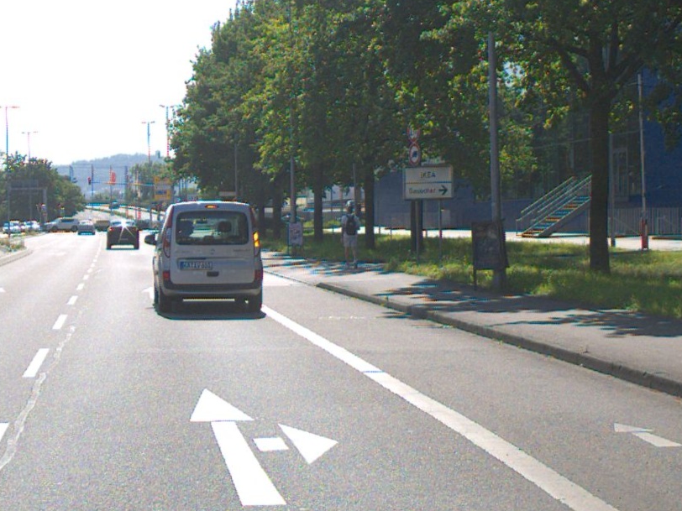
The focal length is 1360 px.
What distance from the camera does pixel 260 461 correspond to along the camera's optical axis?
8523 mm

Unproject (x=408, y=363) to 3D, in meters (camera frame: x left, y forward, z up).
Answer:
(-0.70, 14.26, -1.08)

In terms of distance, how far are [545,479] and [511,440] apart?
1.36m

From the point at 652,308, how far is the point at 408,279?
1156 centimetres

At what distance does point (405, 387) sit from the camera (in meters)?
12.1

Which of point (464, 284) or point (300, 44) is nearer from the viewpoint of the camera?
point (464, 284)

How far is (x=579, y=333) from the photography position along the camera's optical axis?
53.2ft

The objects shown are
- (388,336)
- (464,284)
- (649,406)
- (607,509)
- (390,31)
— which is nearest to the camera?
(607,509)

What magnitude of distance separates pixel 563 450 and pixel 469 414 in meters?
1.57

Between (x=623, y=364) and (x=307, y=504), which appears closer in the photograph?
(x=307, y=504)

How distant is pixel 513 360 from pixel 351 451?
6.02m

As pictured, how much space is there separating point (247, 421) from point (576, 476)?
2.84 meters

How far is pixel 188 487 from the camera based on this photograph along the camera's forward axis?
7725 mm

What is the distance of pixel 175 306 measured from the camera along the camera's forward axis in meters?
24.0

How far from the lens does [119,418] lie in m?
10.4

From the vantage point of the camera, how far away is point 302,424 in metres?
9.79

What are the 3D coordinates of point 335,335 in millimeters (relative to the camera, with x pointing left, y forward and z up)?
(75, 17859, -995)

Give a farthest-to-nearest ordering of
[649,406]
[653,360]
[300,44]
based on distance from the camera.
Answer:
[300,44], [653,360], [649,406]

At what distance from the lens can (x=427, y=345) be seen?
16.1 meters

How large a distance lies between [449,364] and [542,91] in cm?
1934

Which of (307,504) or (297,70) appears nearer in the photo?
(307,504)

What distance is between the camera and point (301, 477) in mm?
8032

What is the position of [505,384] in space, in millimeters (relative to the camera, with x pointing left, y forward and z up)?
(-1462, 12303, -1102)
